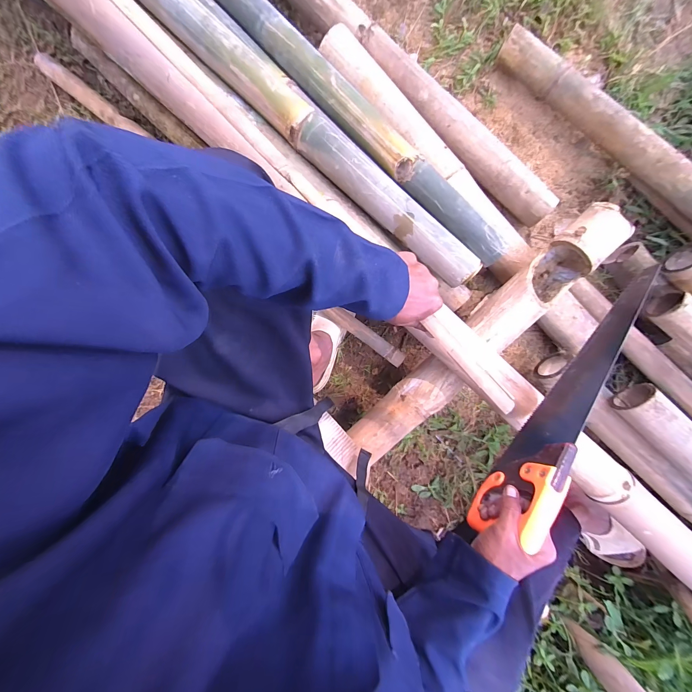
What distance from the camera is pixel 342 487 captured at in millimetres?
318

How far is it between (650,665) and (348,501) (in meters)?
0.761

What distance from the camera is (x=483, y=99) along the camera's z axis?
26.16 inches

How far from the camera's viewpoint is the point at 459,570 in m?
0.379

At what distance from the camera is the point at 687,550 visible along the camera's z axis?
0.506 meters

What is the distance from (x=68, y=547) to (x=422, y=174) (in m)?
0.642

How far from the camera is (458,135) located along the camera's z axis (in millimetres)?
615

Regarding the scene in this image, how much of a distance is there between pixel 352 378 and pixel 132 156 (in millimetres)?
634

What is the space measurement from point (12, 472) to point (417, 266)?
13.41 inches

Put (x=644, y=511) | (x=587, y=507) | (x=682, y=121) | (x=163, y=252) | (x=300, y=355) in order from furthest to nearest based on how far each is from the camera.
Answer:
1. (x=682, y=121)
2. (x=587, y=507)
3. (x=644, y=511)
4. (x=300, y=355)
5. (x=163, y=252)

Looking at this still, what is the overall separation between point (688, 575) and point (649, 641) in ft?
0.709

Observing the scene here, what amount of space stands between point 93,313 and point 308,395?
0.360 m

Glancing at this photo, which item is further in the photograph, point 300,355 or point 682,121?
point 682,121

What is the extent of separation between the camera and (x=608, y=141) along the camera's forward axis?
62.7 centimetres

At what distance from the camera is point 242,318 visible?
35.6 cm

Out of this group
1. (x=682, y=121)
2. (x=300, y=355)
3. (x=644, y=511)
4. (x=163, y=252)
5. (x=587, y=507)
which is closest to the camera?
(x=163, y=252)

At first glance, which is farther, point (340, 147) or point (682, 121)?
point (682, 121)

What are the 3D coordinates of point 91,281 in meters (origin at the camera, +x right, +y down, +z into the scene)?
(-0.102, -0.026, 0.119)

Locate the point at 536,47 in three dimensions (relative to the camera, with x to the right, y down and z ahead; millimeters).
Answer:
(379, -595, 590)

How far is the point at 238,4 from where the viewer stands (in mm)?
543

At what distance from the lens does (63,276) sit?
11.2 cm

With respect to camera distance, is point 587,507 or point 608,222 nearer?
point 608,222

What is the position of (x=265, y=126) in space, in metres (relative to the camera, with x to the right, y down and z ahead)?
(-0.151, -0.409, 0.553)
